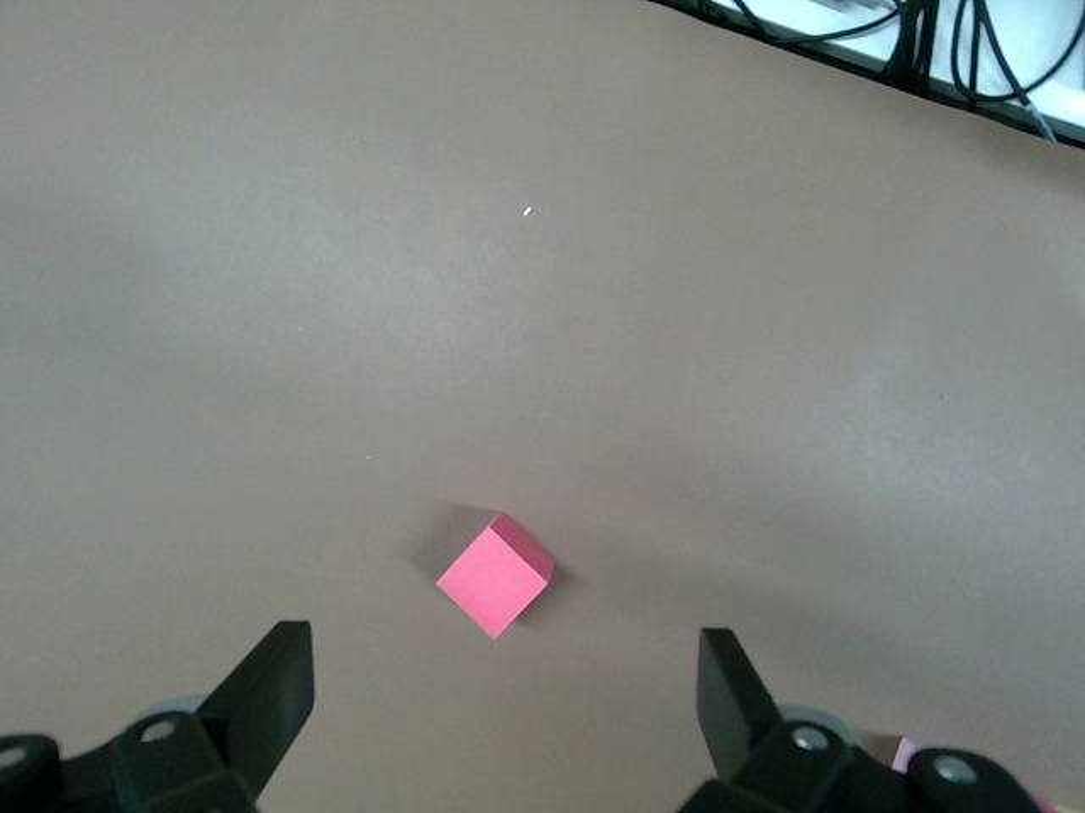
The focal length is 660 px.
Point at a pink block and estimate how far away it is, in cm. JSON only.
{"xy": [502, 568], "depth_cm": 47.8}
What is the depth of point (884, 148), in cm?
50.7
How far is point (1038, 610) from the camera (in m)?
0.521
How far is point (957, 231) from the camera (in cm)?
50.8
